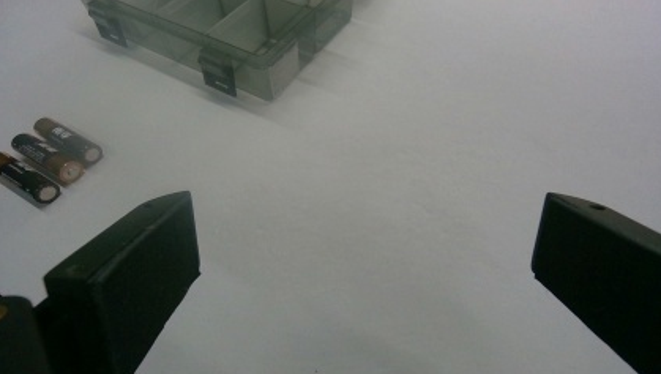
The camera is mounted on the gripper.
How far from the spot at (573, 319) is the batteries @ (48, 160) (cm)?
31.0 cm
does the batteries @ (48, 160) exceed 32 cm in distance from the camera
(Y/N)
N
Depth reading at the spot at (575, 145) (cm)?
23.1 cm
